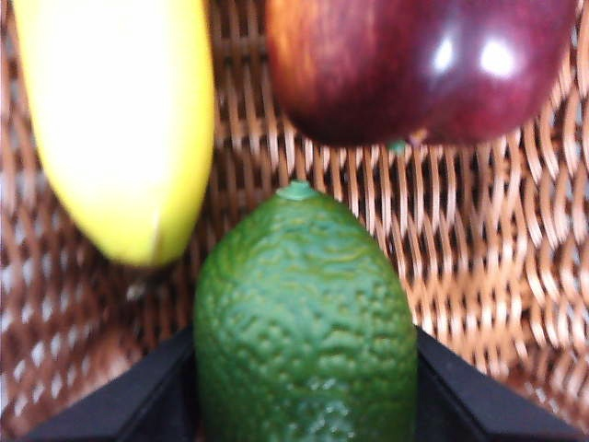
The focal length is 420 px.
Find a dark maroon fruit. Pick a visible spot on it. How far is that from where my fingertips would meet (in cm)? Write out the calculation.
Where the fingertips would meet: at (304, 321), depth ≈ 12.3 cm
Dark maroon fruit: at (422, 64), depth ≈ 7.6 cm
Ahead = object depth - fingertip depth = 7.6 - 12.3 = -4.7 cm
Right of the fingertips ≈ 2.1 cm
Down from the fingertips ≈ -5.8 cm
Distance = √(ahead² + right² + down²) = √((-4.7)² + 2.1² + (-5.8)²) = 7.8 cm
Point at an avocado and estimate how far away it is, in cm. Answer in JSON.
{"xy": [303, 313], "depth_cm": 7.6}
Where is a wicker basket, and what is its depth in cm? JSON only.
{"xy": [488, 276], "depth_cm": 14.1}
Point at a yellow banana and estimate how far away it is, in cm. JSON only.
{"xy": [120, 121], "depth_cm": 8.9}
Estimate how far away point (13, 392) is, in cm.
9.8
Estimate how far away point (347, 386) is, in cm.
7.4
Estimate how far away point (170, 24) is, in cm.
9.0
